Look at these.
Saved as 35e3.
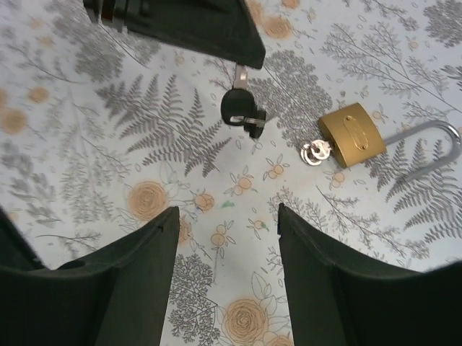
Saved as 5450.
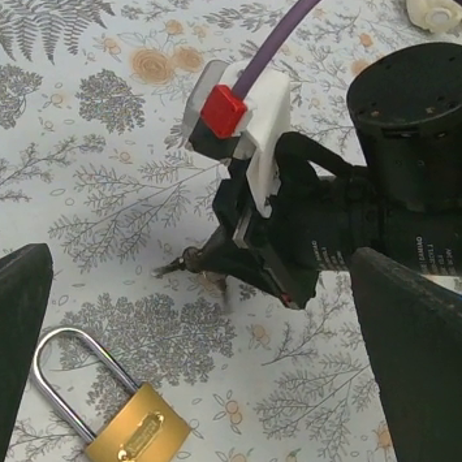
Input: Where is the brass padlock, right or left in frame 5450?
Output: Left.
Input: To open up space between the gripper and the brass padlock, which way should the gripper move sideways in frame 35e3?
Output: Left.
